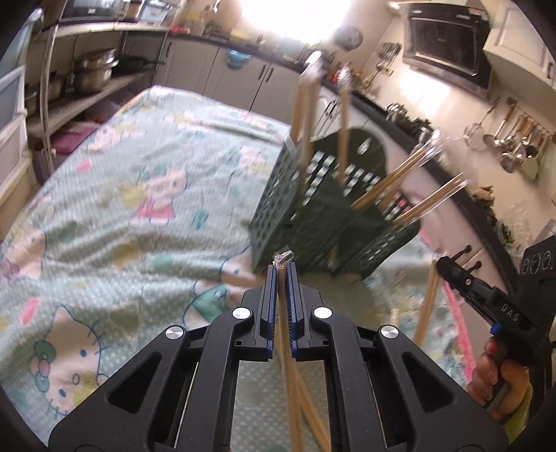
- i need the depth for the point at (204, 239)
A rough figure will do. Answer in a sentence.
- It's 9 in away.
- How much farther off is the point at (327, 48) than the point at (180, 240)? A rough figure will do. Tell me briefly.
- Close to 54 in.
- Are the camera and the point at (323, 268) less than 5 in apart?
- nope
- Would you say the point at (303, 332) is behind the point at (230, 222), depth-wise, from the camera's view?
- nope
